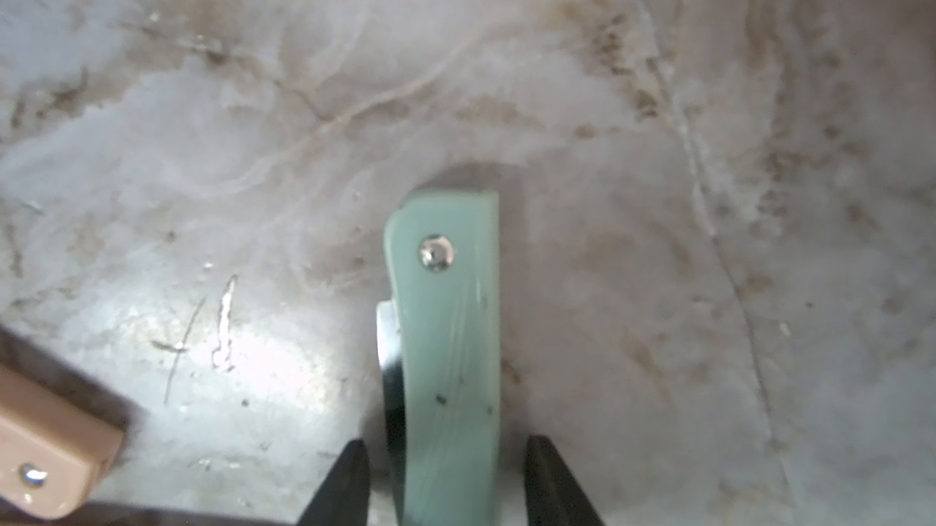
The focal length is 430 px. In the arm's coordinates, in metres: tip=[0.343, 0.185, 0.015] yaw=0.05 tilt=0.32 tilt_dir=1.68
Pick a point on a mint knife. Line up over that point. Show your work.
Mint knife: at (446, 367)
Going straight down, the gripper lands at: (451, 462)
Gap right in the image ≈ -0.002 m
Gap up in the image ≈ 0.025 m
Image right, in the arm's axes = (cos(yaw), sin(yaw)) = (cos(0.05), sin(0.05)) = (0.999, 0.050)
Image up, in the arm's axes = (-sin(yaw), cos(yaw)) = (-0.050, 0.999)
Move = gap right × image right + gap up × image up = -0.002 × (0.999, 0.050) + 0.025 × (-0.050, 0.999) = (-0.003, 0.025) m
Goal = tip + move = (0.343, 0.185) + (-0.003, 0.025) = (0.340, 0.210) m
Length of the move = √((-0.003)² + 0.025²) = 0.025 m
Lined up already (within 0.02 m)? 0.025 ≥ 0.02, so no
